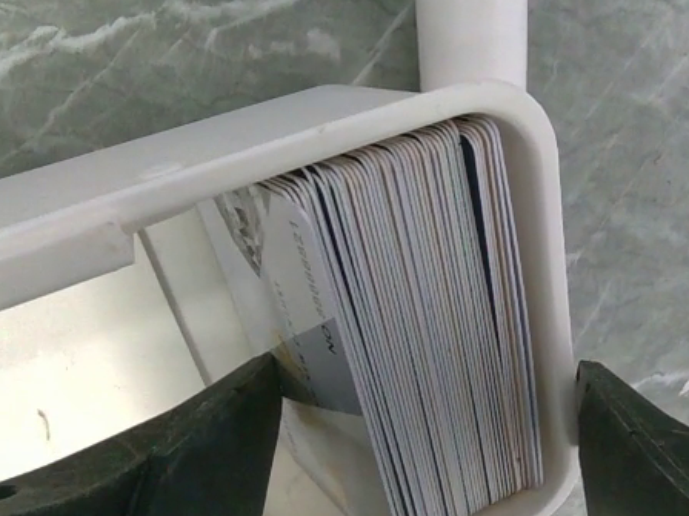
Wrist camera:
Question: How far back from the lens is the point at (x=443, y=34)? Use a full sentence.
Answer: In camera coordinates, the point at (x=443, y=34) has a depth of 15.9 centimeters.

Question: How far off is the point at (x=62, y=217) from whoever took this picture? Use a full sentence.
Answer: The camera's distance to the point at (x=62, y=217) comes out to 9.8 centimeters.

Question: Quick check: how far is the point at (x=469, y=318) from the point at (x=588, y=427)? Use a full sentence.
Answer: Taking depth into account, the point at (x=469, y=318) and the point at (x=588, y=427) are 3.5 centimeters apart.

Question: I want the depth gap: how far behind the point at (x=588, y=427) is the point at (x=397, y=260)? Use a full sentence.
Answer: The depth gap between the point at (x=588, y=427) and the farther point at (x=397, y=260) is 2.0 centimeters.

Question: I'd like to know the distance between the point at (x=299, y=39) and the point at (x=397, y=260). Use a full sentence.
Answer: From the point at (x=299, y=39) to the point at (x=397, y=260) it is 6.6 centimeters.

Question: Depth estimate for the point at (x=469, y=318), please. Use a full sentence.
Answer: From the viewpoint of this photo, the point at (x=469, y=318) is 12.7 centimeters away.

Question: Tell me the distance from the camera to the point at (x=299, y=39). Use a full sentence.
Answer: From the lens, the point at (x=299, y=39) is about 15.6 centimeters away.

